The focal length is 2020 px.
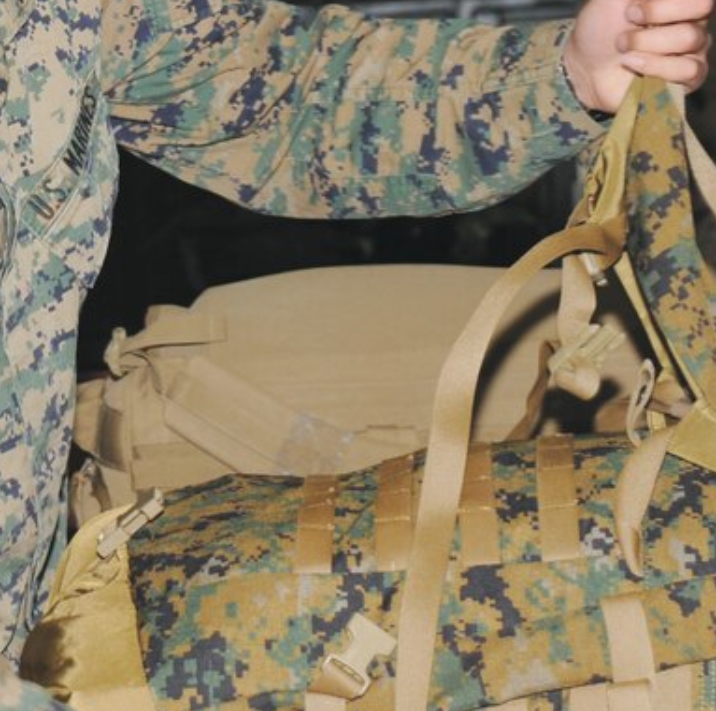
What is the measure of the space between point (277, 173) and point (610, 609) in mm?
469

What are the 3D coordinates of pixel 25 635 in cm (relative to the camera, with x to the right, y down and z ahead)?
(-23, 19, 140)

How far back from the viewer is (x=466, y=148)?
1.53m

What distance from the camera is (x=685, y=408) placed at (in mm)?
1561

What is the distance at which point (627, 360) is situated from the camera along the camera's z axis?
1.98 metres

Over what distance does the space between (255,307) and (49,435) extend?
2.10 feet

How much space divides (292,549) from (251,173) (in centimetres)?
35

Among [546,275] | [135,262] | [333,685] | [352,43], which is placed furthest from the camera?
[135,262]

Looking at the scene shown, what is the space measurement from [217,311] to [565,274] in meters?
0.62

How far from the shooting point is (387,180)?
1560 millimetres

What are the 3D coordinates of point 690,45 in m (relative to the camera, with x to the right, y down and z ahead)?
(0.23, -0.22, 1.40)

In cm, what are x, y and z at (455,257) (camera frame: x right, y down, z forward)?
(27, -28, 567)

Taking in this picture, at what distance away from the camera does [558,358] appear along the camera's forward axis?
1.43m

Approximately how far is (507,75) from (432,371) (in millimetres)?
504

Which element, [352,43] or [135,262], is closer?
[352,43]

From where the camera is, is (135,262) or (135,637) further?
(135,262)

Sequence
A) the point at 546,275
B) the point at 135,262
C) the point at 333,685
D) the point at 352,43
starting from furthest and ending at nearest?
the point at 135,262
the point at 546,275
the point at 352,43
the point at 333,685

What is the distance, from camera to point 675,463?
4.62 ft

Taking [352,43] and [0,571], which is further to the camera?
[352,43]

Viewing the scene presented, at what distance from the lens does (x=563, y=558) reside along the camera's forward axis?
1.35 m

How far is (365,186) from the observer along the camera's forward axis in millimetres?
1567

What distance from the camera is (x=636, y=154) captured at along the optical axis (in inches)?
56.6

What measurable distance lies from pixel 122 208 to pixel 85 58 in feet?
12.1
